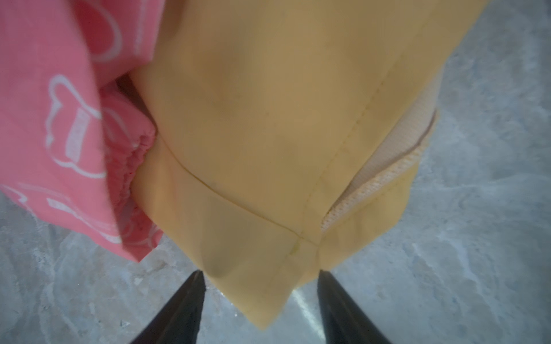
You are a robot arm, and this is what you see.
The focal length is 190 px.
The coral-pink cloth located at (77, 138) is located 8.9 cm from the end effector's fingertips.
